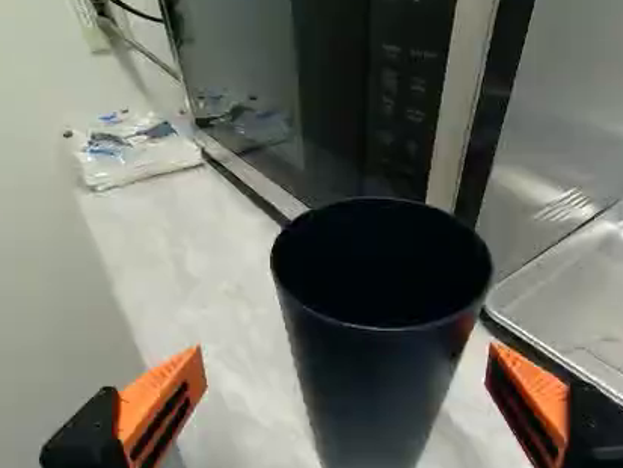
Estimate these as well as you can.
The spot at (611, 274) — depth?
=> Somewhere near 36.6 centimetres.
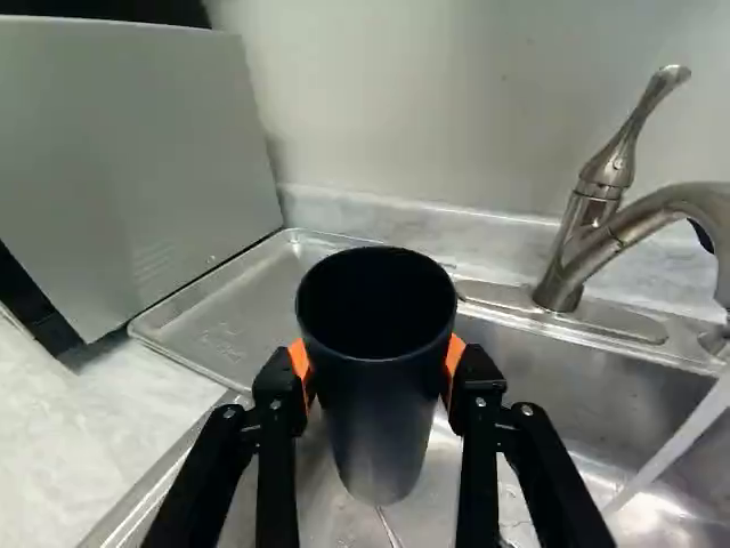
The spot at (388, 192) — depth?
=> Somewhere near 49.0 centimetres.
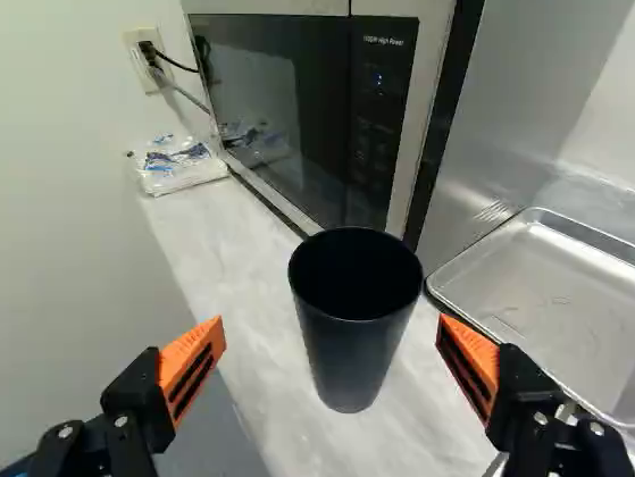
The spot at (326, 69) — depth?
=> Somewhere near 25.6 centimetres.
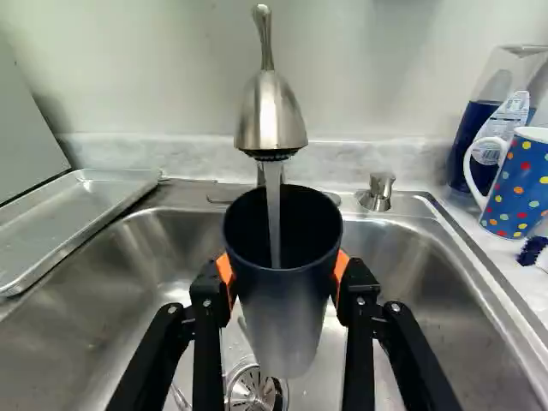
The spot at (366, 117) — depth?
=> Somewhere near 40.2 centimetres.
